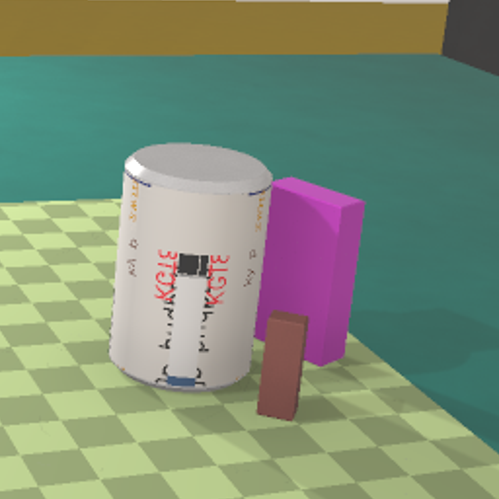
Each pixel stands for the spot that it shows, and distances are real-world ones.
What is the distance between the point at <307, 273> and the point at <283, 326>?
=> About 0.08 m.
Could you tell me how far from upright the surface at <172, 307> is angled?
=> About 0°.
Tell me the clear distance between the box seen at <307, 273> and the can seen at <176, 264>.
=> About 0.02 m.
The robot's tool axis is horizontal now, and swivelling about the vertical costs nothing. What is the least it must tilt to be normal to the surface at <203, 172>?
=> About 89°.
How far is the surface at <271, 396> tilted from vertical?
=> About 0°.
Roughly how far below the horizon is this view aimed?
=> About 19°.
